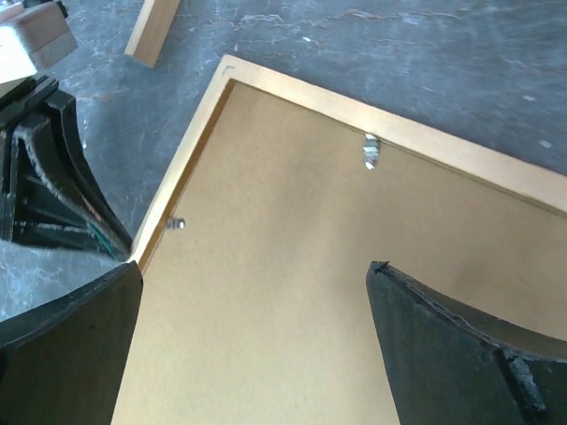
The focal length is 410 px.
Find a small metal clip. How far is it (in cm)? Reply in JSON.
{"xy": [370, 140], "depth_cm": 23.4}
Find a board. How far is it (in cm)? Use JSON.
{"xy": [254, 373], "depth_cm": 25.4}
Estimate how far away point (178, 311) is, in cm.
29.0
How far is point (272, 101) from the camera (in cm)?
27.2
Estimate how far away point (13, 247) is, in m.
0.425
